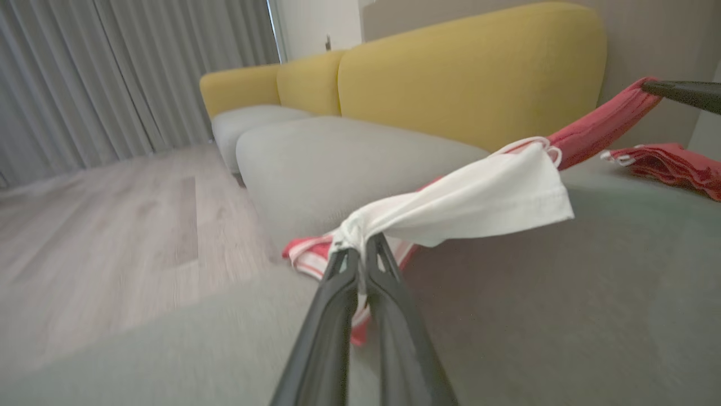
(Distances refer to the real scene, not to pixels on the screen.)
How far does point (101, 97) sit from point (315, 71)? Roughly 2.37 m.
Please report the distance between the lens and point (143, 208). Roughly 1.51 m.
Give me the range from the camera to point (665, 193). Roughly 0.36 m.
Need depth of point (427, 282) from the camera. Roughly 0.26 m.
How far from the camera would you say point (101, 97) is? Roughly 2.50 m.
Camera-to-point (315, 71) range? Roughly 1.64 m.
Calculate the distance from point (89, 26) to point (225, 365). Roughly 3.60 m.
